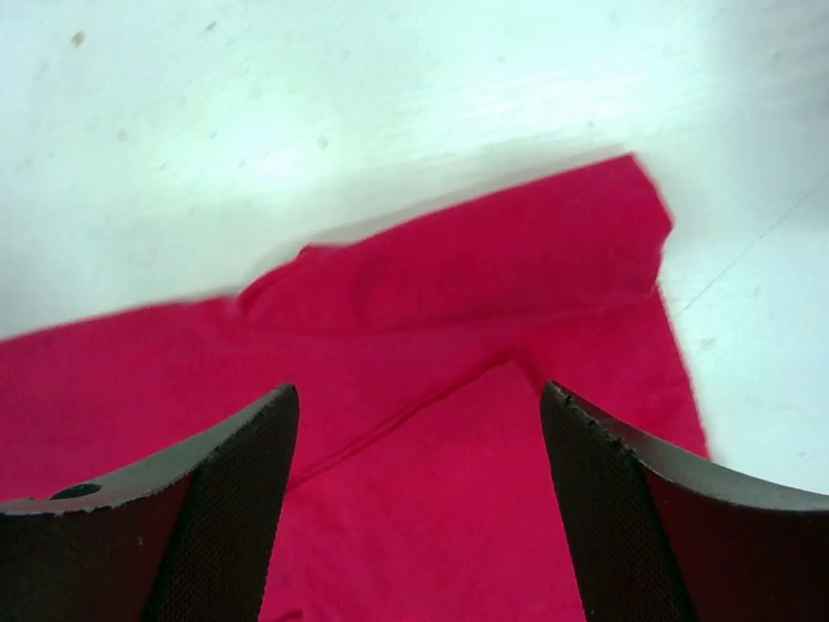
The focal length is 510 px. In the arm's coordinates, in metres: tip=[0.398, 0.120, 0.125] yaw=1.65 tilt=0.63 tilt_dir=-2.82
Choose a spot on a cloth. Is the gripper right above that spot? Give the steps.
Cloth: pixel (492, 287)
Where the gripper would land: (456, 306)
Offset right in the image ≈ 0.016 m
Offset up in the image ≈ 0.010 m
Image right, in the arm's axes = (cos(yaw), sin(yaw)) = (cos(1.65), sin(1.65)) = (-0.079, 0.997)
Image up, in the arm's axes = (-sin(yaw), cos(yaw)) = (-0.997, -0.079)
Move = offset right × image right + offset up × image up = 0.016 × (-0.079, 0.997) + 0.010 × (-0.997, -0.079) = (-0.011, 0.015) m
Target = tip + move = (0.398, 0.120) + (-0.011, 0.015) = (0.387, 0.135) m
Distance to move = √((-0.011)² + 0.015²) = 0.019 m
Lined up (within 0.02 m)? 0.019 < 0.02, so yes
